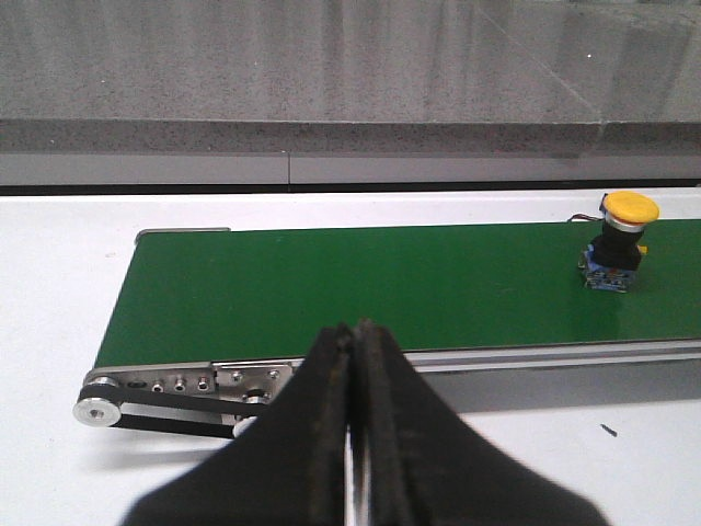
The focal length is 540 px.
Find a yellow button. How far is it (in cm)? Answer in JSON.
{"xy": [629, 207], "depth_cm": 40.6}
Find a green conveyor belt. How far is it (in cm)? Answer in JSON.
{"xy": [205, 296], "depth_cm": 40.6}
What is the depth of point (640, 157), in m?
0.688
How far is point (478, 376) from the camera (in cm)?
44.7
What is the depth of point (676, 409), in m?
0.428
